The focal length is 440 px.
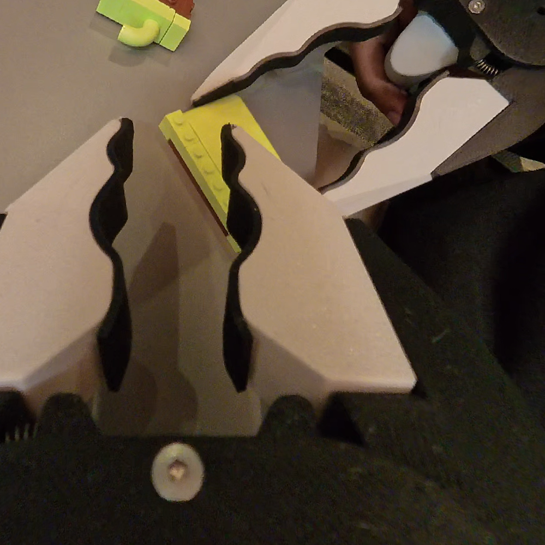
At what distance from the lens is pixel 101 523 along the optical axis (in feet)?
0.166

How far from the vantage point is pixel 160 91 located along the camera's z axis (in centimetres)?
18.0

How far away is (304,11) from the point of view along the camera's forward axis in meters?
0.166

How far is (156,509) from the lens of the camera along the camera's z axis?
0.173ft

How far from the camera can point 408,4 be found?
0.194 meters

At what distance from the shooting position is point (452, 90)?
17.8 centimetres

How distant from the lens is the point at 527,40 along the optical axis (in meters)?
0.173
